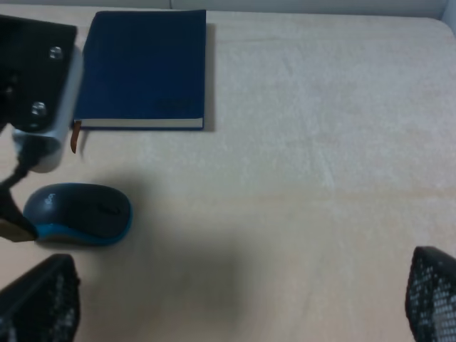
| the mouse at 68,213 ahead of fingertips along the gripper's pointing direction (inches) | 9 |
